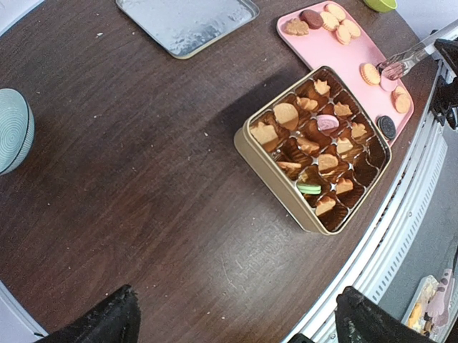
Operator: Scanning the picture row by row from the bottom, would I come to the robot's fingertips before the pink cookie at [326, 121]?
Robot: Yes.
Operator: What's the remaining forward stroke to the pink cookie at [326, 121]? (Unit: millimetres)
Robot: I'd say 251 mm.
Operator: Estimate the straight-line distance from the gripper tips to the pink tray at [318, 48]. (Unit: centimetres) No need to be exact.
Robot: About 43 cm from the pink tray at [318, 48].
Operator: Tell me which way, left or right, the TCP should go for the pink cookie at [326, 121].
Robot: I'd say right.
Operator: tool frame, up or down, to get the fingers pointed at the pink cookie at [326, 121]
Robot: Move up.
